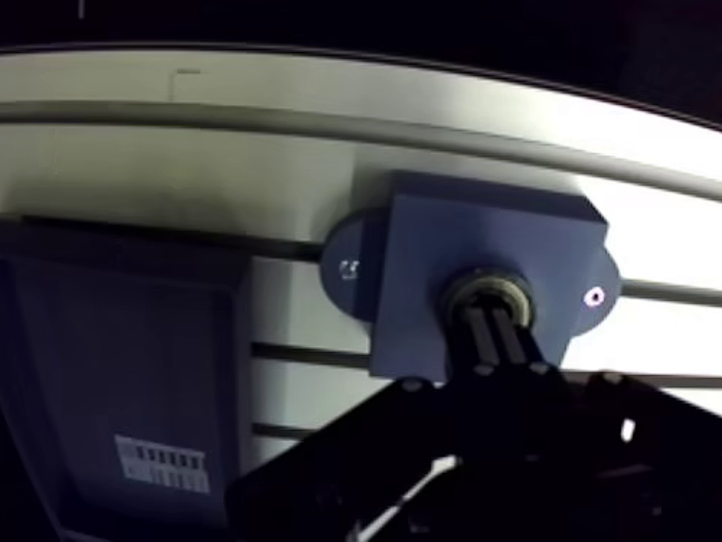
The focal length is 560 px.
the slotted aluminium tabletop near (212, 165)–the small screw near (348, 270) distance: 63 millimeters
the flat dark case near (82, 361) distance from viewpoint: 236 millimeters
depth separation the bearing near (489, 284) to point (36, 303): 41 millimeters
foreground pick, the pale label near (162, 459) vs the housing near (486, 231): The housing
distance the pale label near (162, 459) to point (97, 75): 192 millimeters
